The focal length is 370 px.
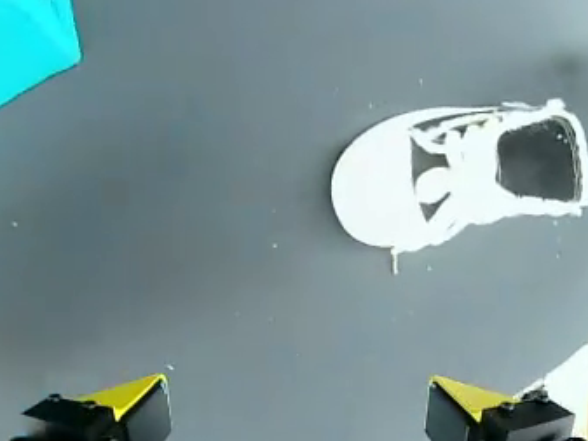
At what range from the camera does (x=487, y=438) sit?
0.062m

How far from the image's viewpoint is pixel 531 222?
32.9 cm

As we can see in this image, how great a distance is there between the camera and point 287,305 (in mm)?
287

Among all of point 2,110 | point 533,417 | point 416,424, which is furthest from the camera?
point 416,424

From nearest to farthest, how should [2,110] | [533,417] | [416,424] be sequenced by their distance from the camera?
[533,417]
[2,110]
[416,424]

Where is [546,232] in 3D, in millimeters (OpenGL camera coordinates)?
(276, -8, -335)

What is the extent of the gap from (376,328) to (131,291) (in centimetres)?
20.5

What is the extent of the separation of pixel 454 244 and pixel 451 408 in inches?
9.91

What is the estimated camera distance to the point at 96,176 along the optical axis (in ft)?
0.830

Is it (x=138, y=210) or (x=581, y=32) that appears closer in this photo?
(x=138, y=210)

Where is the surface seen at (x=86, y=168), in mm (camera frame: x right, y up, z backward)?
(-159, 43, -251)

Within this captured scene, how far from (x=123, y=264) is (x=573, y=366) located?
205.5cm

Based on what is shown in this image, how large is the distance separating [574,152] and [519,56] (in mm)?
182

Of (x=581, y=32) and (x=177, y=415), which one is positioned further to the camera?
(x=581, y=32)

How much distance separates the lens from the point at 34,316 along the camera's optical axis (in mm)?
248

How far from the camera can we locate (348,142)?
286mm

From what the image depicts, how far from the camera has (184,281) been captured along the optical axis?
0.271 metres

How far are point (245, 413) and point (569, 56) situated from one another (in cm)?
54.4

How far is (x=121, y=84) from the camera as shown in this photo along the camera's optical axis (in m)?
0.251

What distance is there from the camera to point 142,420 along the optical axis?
0.081m

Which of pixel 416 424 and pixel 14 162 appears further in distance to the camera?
pixel 416 424

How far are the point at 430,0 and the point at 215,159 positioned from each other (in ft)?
0.827

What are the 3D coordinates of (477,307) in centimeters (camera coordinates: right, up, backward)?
(18.0, -8.3, -32.3)
